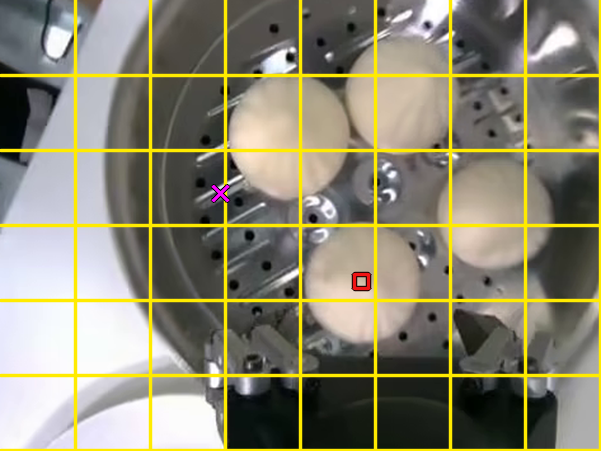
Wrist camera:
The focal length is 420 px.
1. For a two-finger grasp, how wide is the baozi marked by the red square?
7.3 cm
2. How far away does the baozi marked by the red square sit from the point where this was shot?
25.4 cm
